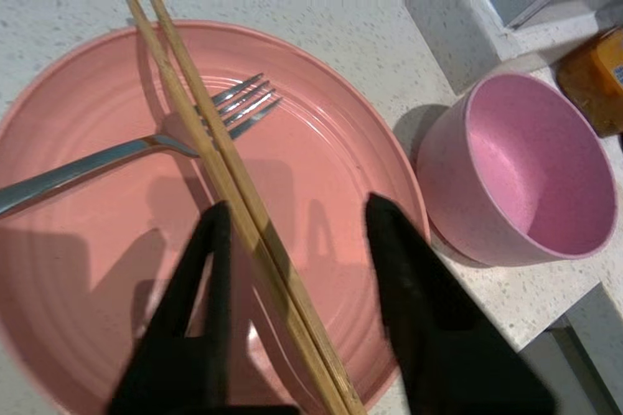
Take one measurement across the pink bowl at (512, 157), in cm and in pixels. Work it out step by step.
Real size ~ 12.1 cm
Opposite edges: (503, 74), (525, 264)
Size in the image = sqrt((525 - 503)**2 + (264 - 74)**2) = 191 px
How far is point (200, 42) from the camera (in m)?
0.233
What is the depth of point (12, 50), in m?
0.210
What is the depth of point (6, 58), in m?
0.208
